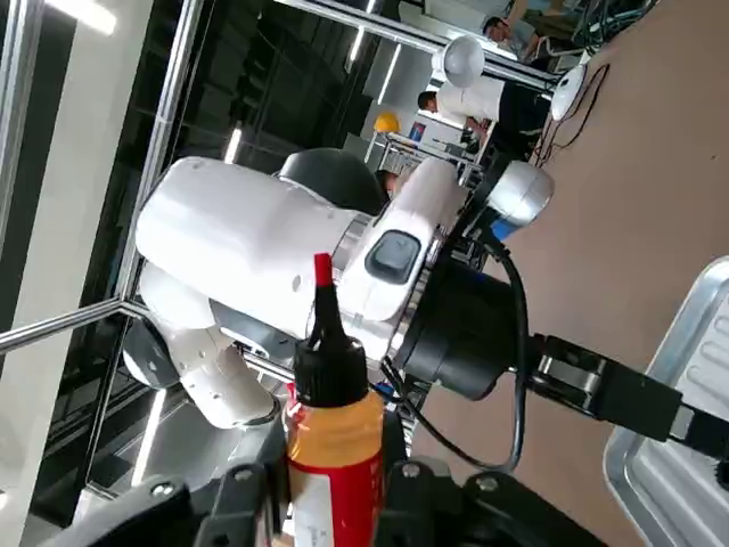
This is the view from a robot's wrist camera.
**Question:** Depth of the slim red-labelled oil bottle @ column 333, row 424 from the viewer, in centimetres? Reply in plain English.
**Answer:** The camera is 12.2 cm from the slim red-labelled oil bottle @ column 333, row 424.

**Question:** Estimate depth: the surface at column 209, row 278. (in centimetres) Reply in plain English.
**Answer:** 25.8 cm.

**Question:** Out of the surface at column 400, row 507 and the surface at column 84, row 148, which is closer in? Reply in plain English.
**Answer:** That's the surface at column 400, row 507.

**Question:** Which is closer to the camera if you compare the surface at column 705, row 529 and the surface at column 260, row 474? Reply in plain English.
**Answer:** The nearer one is the surface at column 260, row 474.

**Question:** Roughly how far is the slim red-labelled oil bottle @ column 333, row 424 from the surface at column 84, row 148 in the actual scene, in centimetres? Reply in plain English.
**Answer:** About 302.7 cm apart.

